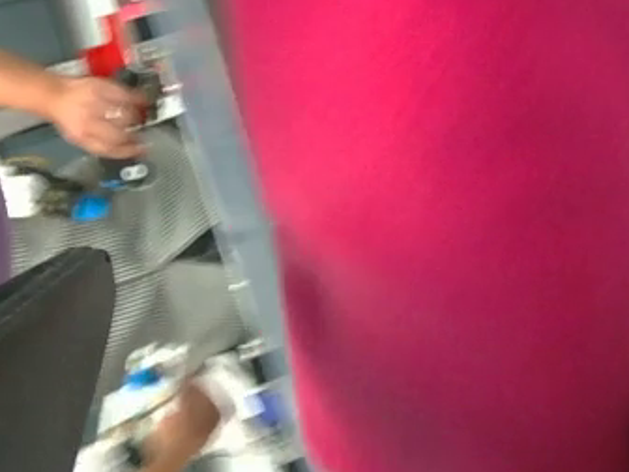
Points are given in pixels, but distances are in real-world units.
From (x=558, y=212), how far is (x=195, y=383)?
104.0 centimetres

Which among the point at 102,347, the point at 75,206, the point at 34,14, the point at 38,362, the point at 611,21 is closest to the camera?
the point at 611,21

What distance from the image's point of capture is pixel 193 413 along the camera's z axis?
106.8 cm

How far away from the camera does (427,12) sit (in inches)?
3.23

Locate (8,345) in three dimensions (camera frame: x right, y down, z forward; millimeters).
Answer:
(-41, 15, 101)

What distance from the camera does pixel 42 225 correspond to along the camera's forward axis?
1040 mm

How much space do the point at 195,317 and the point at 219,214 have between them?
0.986ft

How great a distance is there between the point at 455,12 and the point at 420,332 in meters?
0.042

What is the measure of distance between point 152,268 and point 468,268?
3.353 feet

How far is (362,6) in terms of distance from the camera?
86 millimetres

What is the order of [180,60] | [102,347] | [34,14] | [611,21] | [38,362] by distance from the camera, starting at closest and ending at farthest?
[611,21] → [38,362] → [102,347] → [180,60] → [34,14]

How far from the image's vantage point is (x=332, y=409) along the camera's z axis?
0.385 ft

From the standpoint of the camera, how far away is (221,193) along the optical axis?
772 mm

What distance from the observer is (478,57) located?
0.082 m

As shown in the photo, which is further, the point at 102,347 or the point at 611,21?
the point at 102,347

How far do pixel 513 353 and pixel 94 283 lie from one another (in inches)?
3.16

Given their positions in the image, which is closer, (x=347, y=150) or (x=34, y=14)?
(x=347, y=150)

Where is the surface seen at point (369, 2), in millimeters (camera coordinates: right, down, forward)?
(7, -28, 86)

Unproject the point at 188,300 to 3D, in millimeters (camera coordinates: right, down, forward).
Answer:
(-185, 93, 1095)

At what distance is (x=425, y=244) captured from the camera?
0.093m

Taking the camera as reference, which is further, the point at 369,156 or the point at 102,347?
the point at 102,347

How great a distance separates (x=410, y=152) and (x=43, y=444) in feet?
0.239

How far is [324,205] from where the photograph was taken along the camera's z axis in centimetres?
10.1
